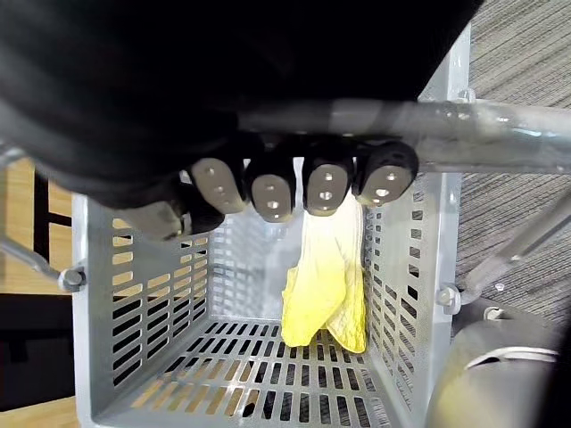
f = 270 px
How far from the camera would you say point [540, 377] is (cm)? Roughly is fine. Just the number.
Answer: 12
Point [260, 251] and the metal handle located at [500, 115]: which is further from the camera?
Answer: point [260, 251]
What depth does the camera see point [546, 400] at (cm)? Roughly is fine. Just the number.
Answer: 11
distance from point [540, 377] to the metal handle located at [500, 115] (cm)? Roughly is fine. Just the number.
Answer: 12
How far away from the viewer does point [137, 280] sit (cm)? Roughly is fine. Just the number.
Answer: 25
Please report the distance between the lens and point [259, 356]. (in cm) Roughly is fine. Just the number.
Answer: 29
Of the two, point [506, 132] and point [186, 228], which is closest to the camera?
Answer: point [506, 132]
